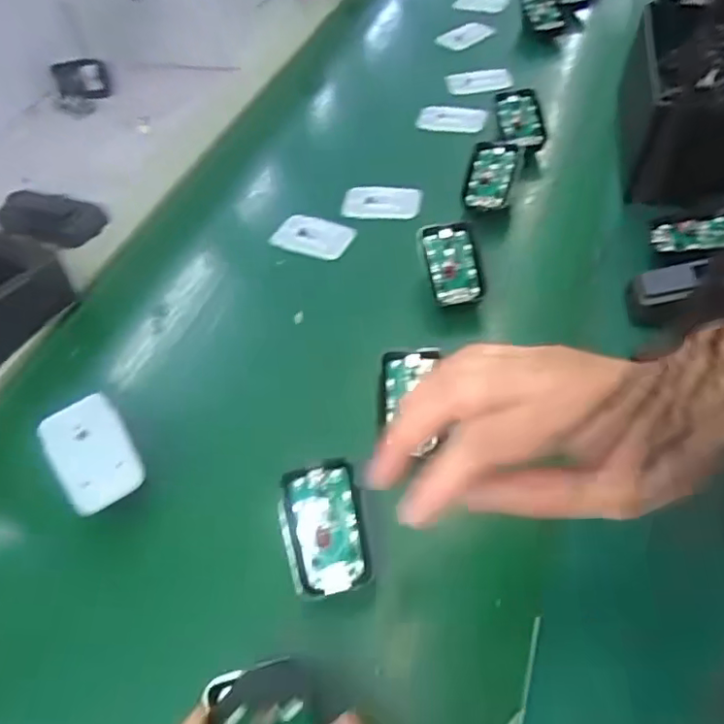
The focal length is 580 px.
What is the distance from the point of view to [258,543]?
1.615ft

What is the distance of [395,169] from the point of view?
110.1cm

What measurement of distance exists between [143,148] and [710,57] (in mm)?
555

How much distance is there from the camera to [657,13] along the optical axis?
52.5 cm

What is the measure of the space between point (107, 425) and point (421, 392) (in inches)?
8.74

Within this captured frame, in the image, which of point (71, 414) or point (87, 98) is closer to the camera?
point (71, 414)

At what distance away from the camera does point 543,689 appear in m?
0.285

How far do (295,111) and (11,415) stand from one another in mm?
531

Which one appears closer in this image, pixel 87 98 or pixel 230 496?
pixel 230 496

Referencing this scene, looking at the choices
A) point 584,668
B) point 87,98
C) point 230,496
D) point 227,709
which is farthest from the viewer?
point 87,98

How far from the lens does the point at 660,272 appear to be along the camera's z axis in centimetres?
40.5

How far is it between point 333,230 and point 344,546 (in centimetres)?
29.4

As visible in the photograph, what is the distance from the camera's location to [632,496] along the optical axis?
0.214 meters

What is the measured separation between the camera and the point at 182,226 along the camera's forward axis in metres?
0.567

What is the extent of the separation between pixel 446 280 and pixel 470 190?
114 millimetres

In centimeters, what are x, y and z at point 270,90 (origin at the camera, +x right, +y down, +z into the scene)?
(-11.1, -32.9, 69.9)

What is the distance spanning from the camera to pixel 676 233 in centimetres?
42.9

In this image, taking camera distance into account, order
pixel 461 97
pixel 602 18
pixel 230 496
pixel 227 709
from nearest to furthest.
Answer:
1. pixel 227 709
2. pixel 230 496
3. pixel 461 97
4. pixel 602 18

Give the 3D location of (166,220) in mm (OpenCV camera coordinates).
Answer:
(-189, -136, 556)

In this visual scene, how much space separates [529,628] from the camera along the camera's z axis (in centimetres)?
30.1

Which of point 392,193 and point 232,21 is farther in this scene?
point 232,21

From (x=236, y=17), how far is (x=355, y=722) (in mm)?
747

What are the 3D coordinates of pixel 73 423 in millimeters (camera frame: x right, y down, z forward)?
(-180, 38, 359)
